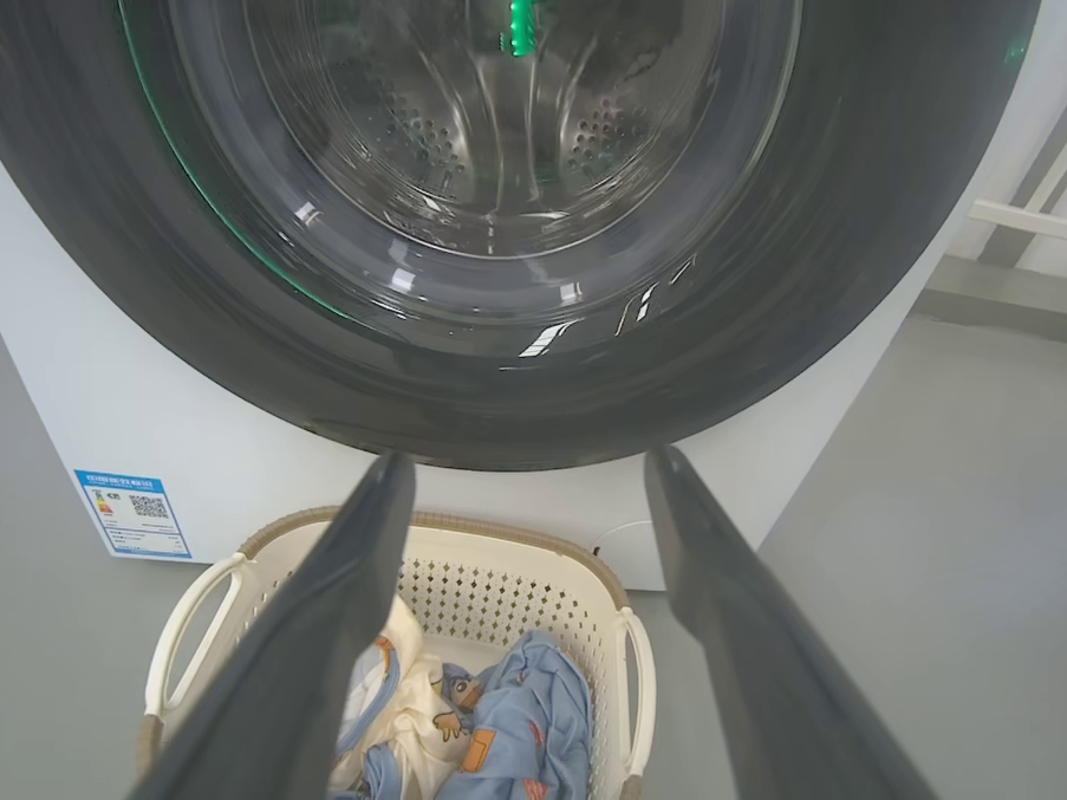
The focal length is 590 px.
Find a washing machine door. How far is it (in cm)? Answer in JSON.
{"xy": [500, 410], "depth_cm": 37.0}
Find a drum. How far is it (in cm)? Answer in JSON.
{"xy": [500, 150], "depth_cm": 35.3}
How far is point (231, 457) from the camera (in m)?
0.428
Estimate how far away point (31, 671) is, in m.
0.433
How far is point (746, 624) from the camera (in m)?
0.075
